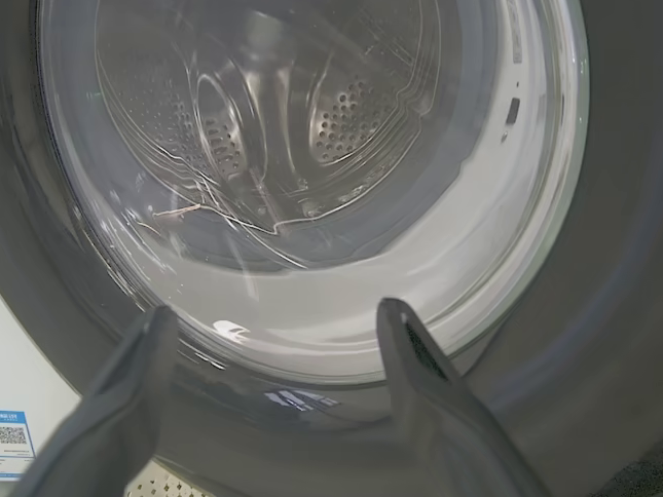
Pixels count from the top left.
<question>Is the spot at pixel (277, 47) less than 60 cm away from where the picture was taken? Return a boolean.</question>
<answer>True</answer>
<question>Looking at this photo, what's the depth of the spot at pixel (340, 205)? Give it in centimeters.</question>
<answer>Looks like 44.0 cm.</answer>
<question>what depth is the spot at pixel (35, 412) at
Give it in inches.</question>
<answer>18.3 in or so.</answer>
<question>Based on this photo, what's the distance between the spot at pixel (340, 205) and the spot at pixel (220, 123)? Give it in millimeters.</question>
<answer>Looks like 123 mm.</answer>
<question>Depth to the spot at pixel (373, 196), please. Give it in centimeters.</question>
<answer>It's about 43.5 cm away.</answer>
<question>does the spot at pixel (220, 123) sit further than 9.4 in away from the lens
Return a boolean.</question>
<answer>True</answer>
